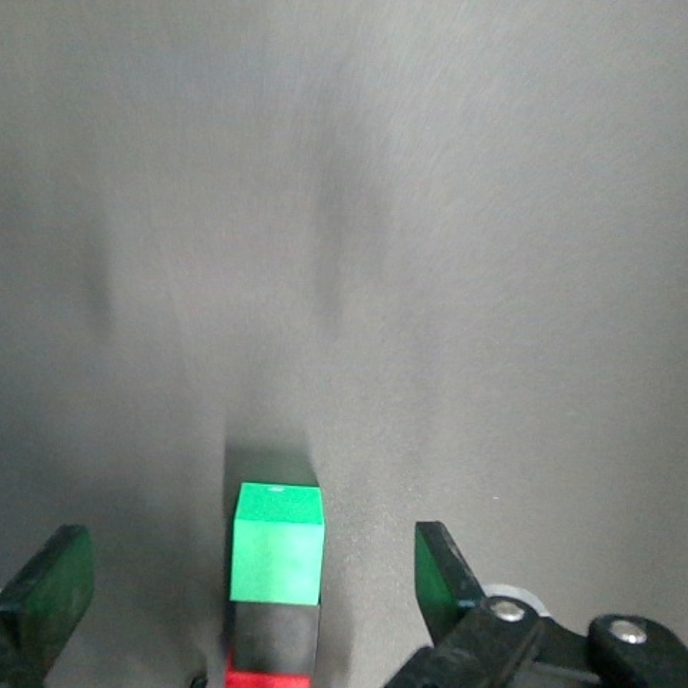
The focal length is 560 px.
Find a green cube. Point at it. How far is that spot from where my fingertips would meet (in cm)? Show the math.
Where the fingertips would meet: pixel (254, 560), depth ~ 16.4 cm
Green cube: pixel (277, 551), depth ~ 20.9 cm
Forward = object depth - fingertip depth = 20.9 - 16.4 = 4.5 cm
Right of the fingertips ~ 0.6 cm
Down from the fingertips ~ 1.4 cm
Distance = sqrt(forward**2 + right**2 + down**2) = sqrt(4.5**2 + 0.6**2 + 1.4**2) = 4.8 cm
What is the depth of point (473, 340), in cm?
23.4
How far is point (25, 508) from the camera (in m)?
0.250
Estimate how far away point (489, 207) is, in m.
0.223
